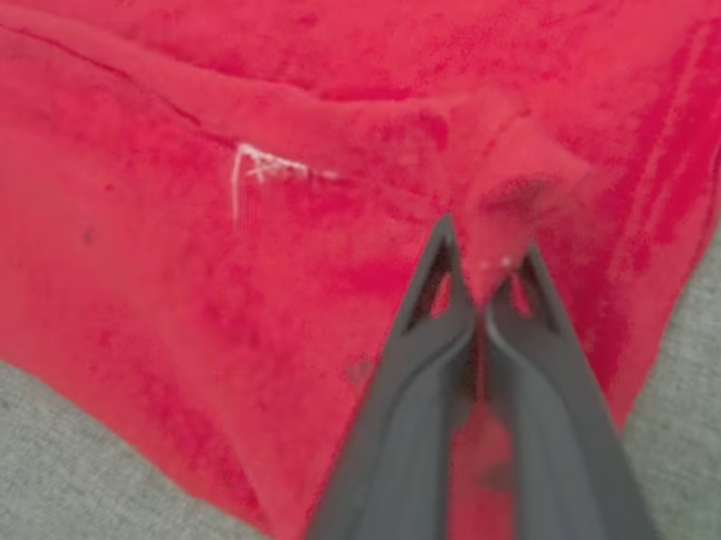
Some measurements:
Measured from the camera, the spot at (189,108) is 168 millimetres away.
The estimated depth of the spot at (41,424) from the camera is 167 millimetres.
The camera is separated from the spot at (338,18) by 172 millimetres.
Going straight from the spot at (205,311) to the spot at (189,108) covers 51 millimetres.
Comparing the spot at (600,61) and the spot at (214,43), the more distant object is the spot at (214,43).
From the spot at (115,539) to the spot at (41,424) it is 33 millimetres.
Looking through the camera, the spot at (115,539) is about 154 millimetres away.
